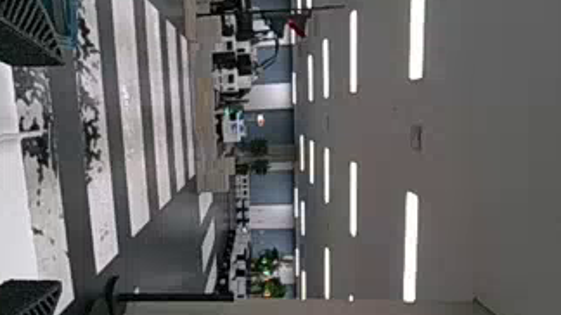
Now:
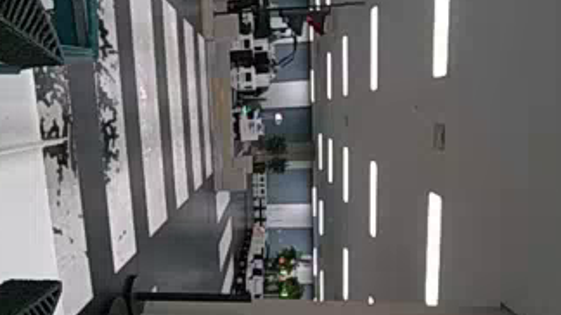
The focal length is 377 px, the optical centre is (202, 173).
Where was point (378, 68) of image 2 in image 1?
[357, 71]
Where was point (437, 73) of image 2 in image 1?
[413, 76]
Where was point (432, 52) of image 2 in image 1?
[408, 55]
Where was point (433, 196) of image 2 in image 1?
[411, 196]
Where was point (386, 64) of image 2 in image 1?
[365, 67]
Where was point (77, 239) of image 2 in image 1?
[57, 240]
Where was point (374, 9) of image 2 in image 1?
[354, 13]
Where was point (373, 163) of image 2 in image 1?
[353, 164]
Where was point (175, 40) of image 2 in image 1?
[158, 41]
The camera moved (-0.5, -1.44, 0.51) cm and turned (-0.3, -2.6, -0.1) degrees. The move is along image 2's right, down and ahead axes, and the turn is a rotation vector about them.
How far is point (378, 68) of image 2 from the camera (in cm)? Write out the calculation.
Same point in image 1: (357, 71)
Lens distortion: small
Without the rotation = (357, 71) rotated by (0.3, 2.6, 0.1) degrees = (378, 67)
Shift in y = 67 - 68 = -1 px, too small to triangulate
Depth by eye ≈ 571.1 cm
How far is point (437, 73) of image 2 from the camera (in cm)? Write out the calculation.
Same point in image 1: (413, 76)
Lens distortion: small
Without the rotation = (413, 76) rotated by (0.3, 2.6, 0.1) degrees = (437, 72)
Shift in y = 72 - 73 = -1 px, too small to triangulate
Depth by eye ≈ 363.0 cm
